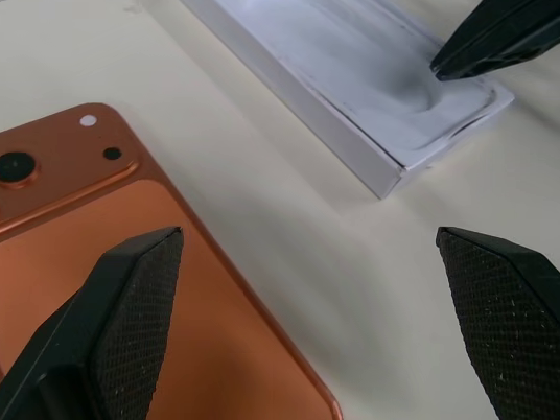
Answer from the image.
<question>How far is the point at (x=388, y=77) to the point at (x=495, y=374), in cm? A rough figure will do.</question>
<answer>It comes to 18 cm.</answer>
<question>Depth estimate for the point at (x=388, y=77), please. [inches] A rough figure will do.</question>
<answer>The camera is 9 in from the point at (x=388, y=77).</answer>
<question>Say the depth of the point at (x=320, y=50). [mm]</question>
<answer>239 mm from the camera.</answer>
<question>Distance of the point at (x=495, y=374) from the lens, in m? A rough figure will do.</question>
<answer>The camera is 0.08 m from the point at (x=495, y=374).</answer>
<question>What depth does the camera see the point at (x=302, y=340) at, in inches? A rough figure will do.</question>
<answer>Approximately 6 in.</answer>
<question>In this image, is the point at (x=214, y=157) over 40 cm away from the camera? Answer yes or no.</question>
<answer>no</answer>
